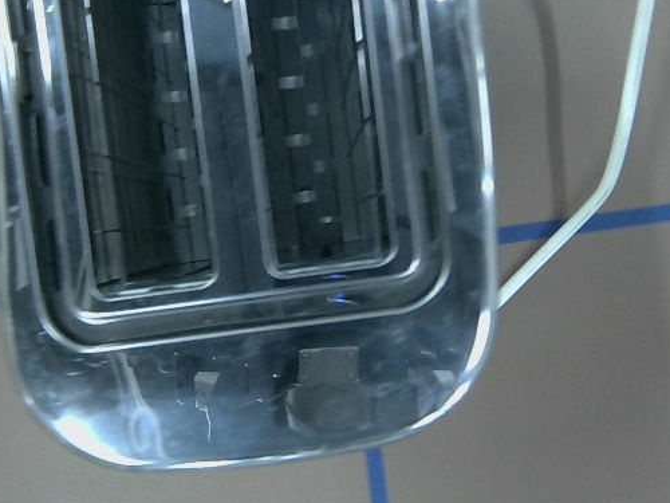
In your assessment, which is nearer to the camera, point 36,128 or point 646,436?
point 36,128

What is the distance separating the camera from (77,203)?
0.186 metres

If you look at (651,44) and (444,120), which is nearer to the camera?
(444,120)

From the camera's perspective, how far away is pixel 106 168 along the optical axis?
20.8 cm

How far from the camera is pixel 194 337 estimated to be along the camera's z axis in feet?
0.603

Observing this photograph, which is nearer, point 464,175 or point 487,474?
point 464,175

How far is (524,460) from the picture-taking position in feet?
1.232

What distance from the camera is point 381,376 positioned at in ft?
0.609

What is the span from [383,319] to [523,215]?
0.683 ft

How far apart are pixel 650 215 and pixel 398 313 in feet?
0.815

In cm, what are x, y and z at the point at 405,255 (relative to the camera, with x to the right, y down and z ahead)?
(2.1, 0.1, 18.5)

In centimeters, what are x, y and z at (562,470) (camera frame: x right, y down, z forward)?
(13.3, 12.8, 37.6)

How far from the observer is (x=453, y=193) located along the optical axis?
7.20 inches

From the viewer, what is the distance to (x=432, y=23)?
180mm

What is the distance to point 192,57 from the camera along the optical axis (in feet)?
0.586

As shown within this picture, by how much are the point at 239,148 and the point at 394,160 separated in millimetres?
46

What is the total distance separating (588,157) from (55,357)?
0.305 m

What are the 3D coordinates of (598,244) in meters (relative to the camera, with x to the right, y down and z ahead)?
(0.152, -0.004, 0.368)

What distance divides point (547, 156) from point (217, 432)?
26.1cm

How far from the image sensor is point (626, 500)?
1.241 feet

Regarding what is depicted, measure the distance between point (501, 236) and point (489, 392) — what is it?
0.091 m
